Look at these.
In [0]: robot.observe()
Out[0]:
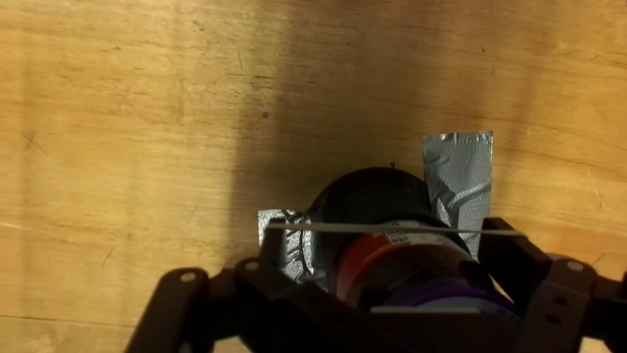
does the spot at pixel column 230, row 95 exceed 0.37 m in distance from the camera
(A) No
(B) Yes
A

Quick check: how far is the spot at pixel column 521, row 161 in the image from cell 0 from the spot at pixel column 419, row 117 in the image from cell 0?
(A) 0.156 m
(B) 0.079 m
B

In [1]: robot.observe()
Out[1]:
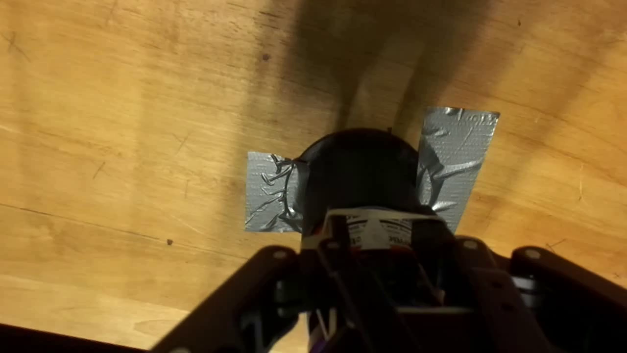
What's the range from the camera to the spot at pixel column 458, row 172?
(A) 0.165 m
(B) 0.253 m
B

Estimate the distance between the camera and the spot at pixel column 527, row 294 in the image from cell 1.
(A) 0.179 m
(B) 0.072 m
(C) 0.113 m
C

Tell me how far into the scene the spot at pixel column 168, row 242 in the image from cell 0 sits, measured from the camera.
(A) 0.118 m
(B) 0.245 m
B

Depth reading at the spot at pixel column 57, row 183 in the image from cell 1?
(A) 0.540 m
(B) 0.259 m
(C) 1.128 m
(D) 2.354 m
B

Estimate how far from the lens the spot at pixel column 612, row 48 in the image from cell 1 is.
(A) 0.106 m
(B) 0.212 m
B

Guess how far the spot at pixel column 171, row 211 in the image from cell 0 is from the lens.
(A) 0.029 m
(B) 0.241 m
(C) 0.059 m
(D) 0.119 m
B

